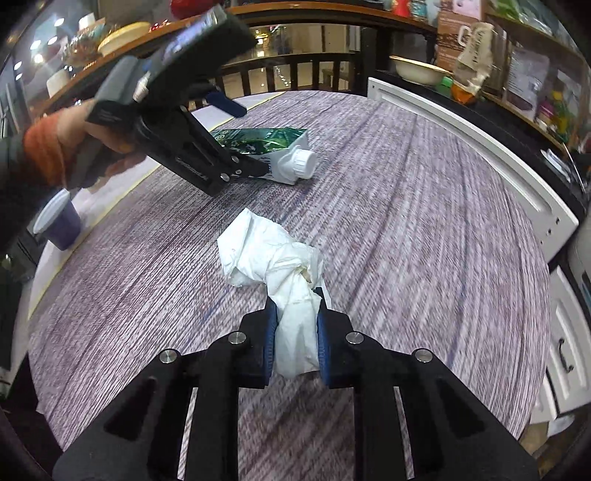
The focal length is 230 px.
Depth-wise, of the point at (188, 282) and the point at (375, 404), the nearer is the point at (375, 404).
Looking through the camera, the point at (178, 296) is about 15.7 centimetres away.
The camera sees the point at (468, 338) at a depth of 11.6 centimetres.
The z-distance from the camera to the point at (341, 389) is 11.1 centimetres.
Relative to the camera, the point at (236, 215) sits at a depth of 21.0 centimetres.
